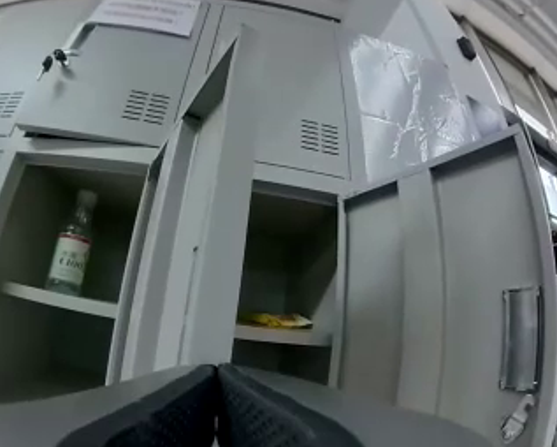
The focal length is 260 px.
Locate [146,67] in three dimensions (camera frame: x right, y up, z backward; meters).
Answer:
(-0.221, 0.282, -0.397)

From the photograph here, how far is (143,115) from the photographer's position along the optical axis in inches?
14.55

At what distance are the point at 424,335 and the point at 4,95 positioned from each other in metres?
0.77

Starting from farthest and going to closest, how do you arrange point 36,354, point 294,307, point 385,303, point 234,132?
point 294,307 → point 36,354 → point 385,303 → point 234,132

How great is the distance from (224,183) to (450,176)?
0.28 m

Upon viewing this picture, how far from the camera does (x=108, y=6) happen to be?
40.3 centimetres

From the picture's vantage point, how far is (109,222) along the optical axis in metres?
0.61

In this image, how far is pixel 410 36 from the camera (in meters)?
1.60

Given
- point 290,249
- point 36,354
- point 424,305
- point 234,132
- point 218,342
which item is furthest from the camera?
point 290,249

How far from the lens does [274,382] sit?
94 millimetres

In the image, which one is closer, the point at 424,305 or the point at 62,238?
the point at 424,305

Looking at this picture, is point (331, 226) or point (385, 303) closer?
point (385, 303)

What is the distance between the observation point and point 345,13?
1.33m

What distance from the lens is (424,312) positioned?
10.84 inches

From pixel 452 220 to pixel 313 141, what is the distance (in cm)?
24.6

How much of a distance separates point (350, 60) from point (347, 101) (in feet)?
0.45

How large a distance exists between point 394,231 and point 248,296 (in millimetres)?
474

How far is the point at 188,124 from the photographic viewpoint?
21.9cm

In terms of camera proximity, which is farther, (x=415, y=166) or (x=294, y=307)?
(x=294, y=307)

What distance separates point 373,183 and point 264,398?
34.6 centimetres

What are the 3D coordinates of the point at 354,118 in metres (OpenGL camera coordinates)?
(0.145, 0.193, -0.489)

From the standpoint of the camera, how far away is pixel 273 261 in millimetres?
763

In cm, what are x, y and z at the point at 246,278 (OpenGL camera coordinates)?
(-8.5, -15.4, -72.4)
